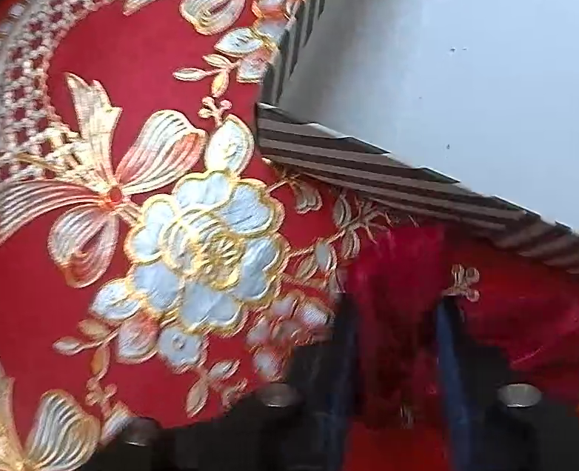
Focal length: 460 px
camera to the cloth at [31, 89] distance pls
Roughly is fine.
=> The depth of the cloth at [31, 89] is 16 cm.
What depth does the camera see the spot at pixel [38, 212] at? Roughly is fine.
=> The depth of the spot at pixel [38, 212] is 15 cm.
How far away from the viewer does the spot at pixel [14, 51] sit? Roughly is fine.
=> In camera coordinates, the spot at pixel [14, 51] has a depth of 16 cm.
